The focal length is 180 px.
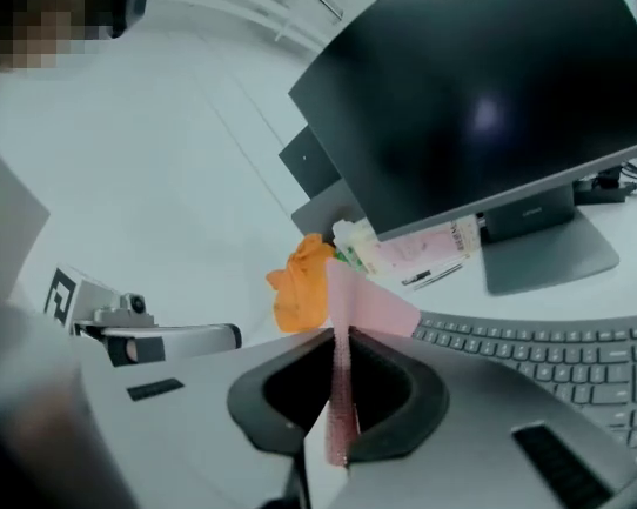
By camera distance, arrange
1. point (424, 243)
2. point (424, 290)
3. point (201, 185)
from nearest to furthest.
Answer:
1. point (424, 290)
2. point (424, 243)
3. point (201, 185)

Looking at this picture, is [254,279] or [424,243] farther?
[254,279]

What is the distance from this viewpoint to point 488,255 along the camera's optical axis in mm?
231

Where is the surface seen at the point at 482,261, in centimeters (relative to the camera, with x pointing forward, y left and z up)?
(24.3, -29.3, -1.8)

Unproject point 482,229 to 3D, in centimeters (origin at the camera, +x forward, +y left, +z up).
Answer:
(27.3, -33.5, 4.6)

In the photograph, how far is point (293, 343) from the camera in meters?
0.087

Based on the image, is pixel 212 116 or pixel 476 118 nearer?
pixel 476 118

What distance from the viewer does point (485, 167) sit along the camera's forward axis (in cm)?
14.9

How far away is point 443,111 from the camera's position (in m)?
0.143

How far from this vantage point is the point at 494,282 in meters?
0.193

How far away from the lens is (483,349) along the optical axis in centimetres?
13.8

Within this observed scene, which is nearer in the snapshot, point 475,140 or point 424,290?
point 475,140

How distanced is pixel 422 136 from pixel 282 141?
3.718 feet

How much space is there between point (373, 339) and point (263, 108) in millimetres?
1478

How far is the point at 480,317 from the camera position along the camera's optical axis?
167mm

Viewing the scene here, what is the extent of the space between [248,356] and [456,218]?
0.285 meters

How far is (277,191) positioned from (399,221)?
31.68 inches

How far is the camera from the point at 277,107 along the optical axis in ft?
3.686

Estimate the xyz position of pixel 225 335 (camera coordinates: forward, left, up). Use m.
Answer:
(0.123, 0.071, -0.061)

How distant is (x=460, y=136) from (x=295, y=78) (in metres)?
2.251

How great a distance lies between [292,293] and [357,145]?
0.342m

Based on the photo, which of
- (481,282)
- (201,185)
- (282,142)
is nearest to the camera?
(481,282)

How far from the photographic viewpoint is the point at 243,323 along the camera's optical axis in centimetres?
64.7
